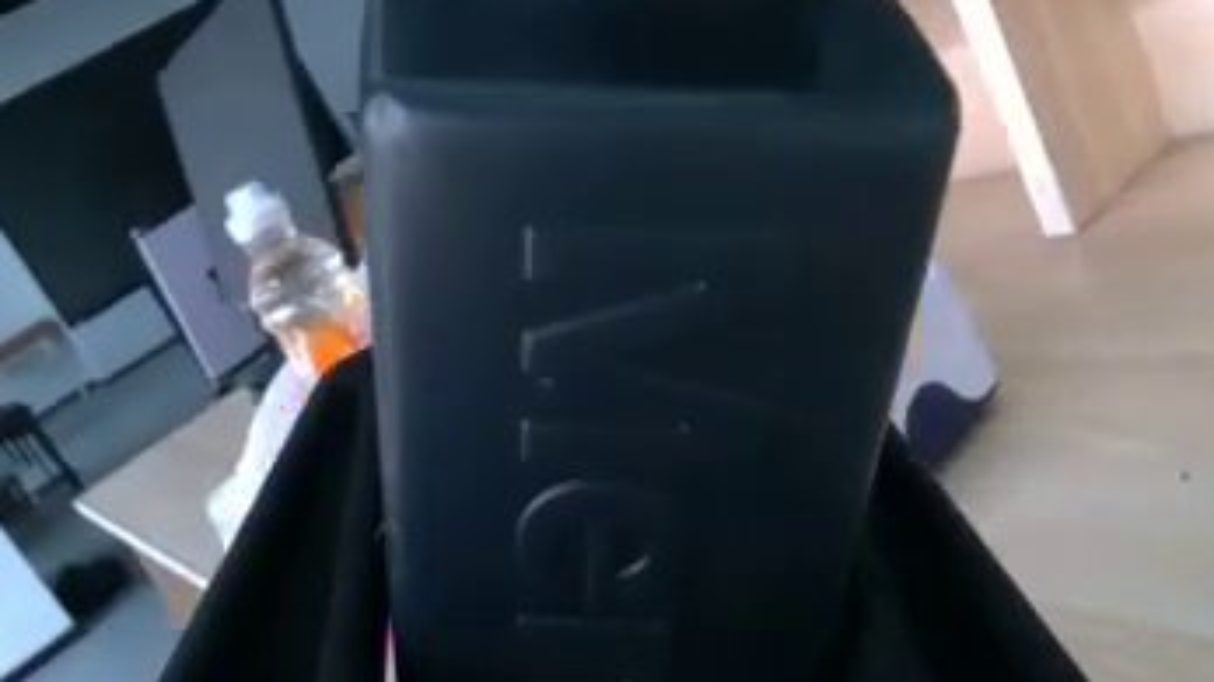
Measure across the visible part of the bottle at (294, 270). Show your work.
Real size ~ 6.4 cm
Edges: (250, 300), (332, 246)
Apparent size = sqrt((332 - 250)**2 + (300 - 246)**2) = 98 px
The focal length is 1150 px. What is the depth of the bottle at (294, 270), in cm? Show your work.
Depth = focal length * real size / apparent size = 1150 * 6.4 / 98 = 75.1 cm
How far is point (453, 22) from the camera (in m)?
0.068
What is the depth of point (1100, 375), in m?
0.481
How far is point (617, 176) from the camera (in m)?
0.065
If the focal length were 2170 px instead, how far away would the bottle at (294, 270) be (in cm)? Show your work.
Depth = focal length * real size / apparent size = 2170 * 6.4 / 98 = 141.7 cm
